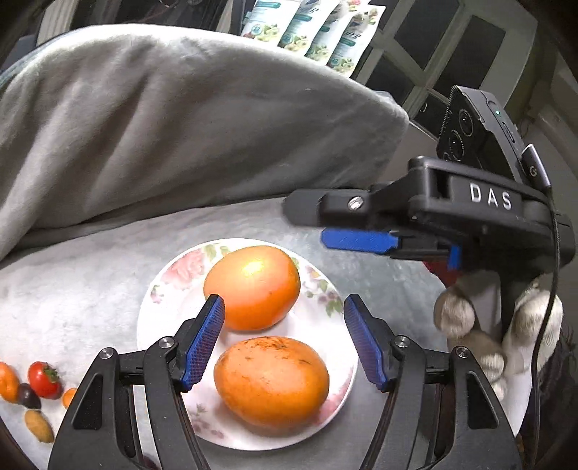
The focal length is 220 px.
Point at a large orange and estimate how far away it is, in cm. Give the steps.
Position in the image: (257, 283)
Edge pixels: (230, 252), (278, 321)
Size in the image = sqrt((278 - 230)^2 + (321 - 252)^2) = 84 px
Physical size: about 6.2 cm
Depth = focal length * physical size / size in the image = 220 * 6.2 / 84 = 16.2 cm
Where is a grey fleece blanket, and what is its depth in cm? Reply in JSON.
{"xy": [137, 137], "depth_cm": 14.0}
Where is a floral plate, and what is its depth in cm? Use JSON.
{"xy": [173, 299], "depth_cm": 15.6}
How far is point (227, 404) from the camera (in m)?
0.101
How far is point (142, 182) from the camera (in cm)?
17.5
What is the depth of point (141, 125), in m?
0.134
